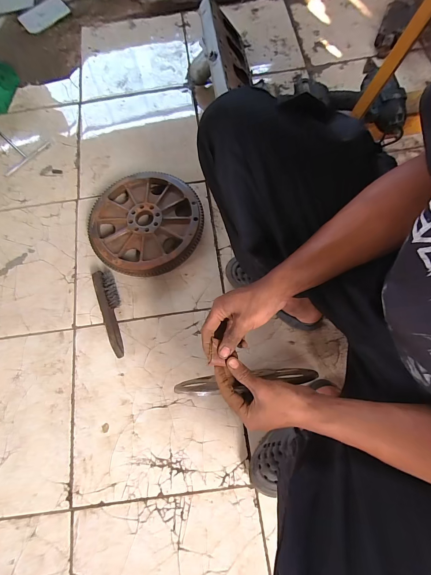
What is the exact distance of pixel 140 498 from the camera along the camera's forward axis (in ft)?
1.969

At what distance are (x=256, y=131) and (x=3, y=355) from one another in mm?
783

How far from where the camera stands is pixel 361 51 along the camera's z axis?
996mm

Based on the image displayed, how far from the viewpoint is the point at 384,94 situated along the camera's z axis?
24.69 inches

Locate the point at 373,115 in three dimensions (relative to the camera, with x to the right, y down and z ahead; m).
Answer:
(0.356, -0.389, 0.646)

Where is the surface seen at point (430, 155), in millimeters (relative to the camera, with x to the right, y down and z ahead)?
(238, -146, 318)

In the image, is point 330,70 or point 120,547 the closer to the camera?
point 120,547

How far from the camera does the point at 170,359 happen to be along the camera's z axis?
27.27 inches

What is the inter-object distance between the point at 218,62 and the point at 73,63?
24.25 inches

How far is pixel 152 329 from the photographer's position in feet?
2.350

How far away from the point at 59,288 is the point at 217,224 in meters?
0.480

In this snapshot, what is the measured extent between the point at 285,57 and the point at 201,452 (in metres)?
1.278

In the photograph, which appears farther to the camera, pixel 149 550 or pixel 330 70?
pixel 330 70

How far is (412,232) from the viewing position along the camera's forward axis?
299 millimetres

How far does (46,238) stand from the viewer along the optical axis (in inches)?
31.29

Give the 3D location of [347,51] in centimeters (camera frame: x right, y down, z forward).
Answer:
(45.8, -82.4, 99.5)

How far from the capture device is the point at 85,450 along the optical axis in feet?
2.055

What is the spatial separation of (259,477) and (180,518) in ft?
0.657

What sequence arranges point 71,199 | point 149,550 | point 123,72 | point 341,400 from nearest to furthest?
point 341,400, point 149,550, point 71,199, point 123,72

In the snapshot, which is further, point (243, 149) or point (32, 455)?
point (32, 455)

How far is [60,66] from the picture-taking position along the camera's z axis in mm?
1044

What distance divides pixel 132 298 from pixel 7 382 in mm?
371

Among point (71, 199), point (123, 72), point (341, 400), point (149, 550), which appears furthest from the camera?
point (123, 72)
